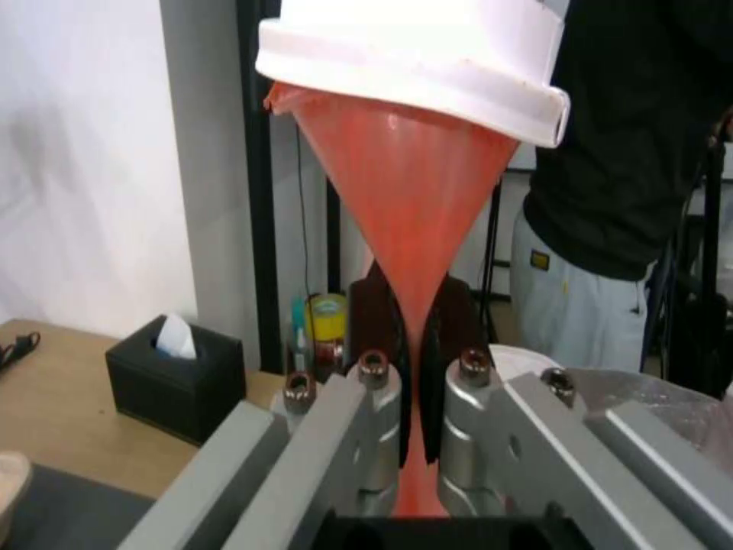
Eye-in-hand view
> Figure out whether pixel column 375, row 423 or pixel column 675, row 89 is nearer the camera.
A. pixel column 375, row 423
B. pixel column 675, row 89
A.
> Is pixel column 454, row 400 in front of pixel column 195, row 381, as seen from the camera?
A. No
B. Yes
B.
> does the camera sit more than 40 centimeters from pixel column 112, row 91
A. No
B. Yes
B.
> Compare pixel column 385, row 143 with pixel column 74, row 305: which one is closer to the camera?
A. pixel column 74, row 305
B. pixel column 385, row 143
B.
